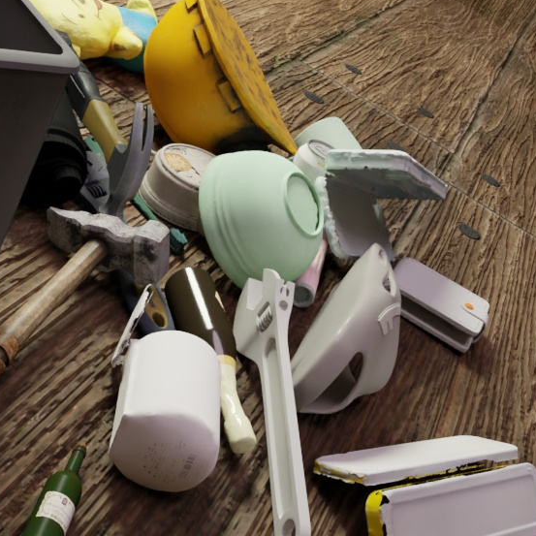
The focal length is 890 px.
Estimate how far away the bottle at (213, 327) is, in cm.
73.8
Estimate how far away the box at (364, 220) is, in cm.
98.7
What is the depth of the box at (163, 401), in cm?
66.9
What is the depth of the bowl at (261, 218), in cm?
88.4
